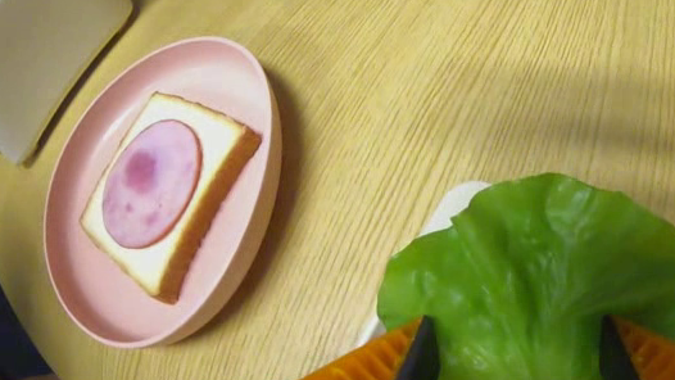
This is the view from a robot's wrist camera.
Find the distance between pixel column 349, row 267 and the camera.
7.6 in.
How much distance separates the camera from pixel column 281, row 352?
Maybe 7.4 in.
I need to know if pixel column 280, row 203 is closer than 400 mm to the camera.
yes
